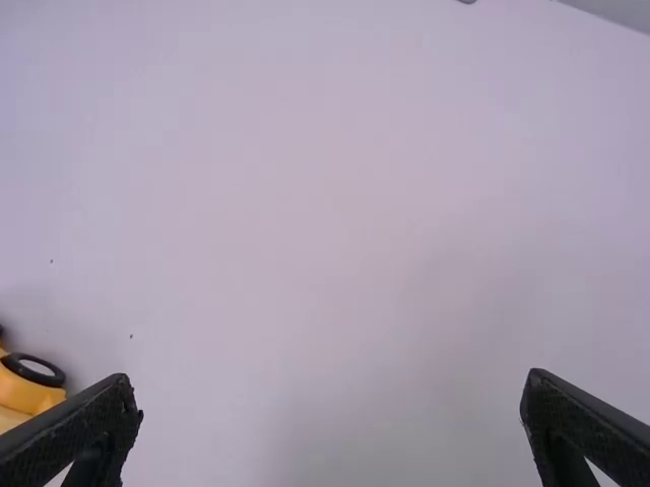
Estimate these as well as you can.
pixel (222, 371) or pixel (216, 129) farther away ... pixel (216, 129)
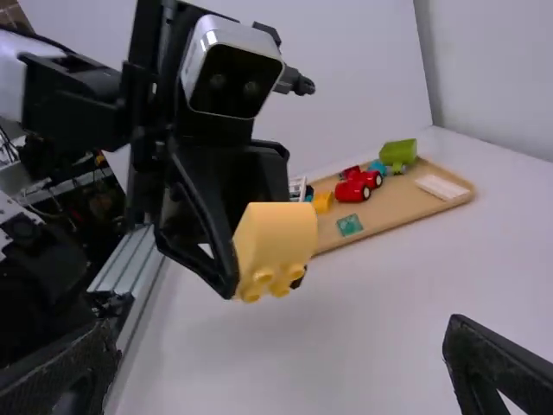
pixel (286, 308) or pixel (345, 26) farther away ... pixel (345, 26)
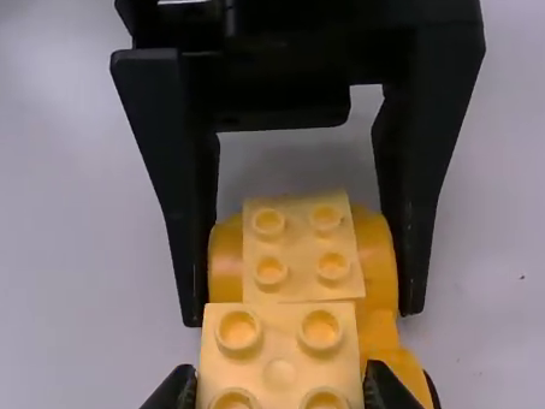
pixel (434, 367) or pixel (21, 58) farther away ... pixel (21, 58)
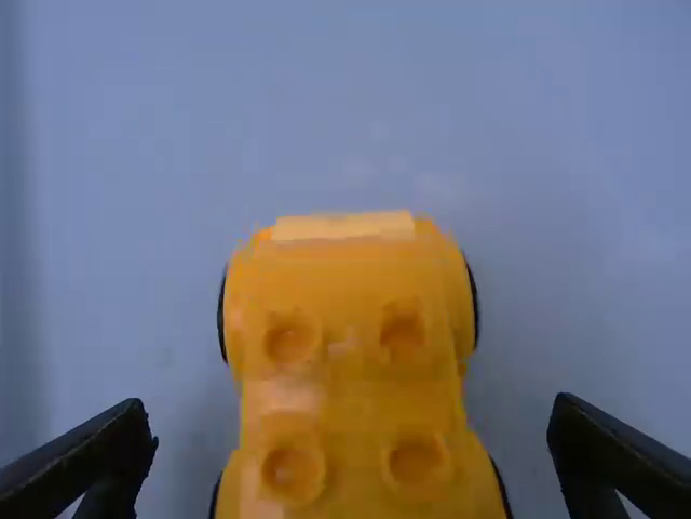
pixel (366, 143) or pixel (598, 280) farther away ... pixel (366, 143)
